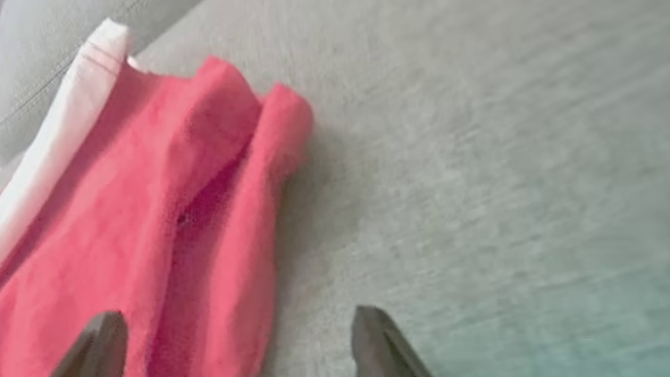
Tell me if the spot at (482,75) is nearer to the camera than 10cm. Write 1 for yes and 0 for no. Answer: 0
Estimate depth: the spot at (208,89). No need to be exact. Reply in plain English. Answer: In this image, the depth of the spot at (208,89) is roughly 14cm.
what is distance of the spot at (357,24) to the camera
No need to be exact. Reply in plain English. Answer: The z-distance from the camera to the spot at (357,24) is 18cm.
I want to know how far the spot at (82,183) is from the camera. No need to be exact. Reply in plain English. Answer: From the lens, the spot at (82,183) is about 19cm away.
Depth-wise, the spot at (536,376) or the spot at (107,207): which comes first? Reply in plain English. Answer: Between the spot at (536,376) and the spot at (107,207), the one closer to the camera is the spot at (536,376).
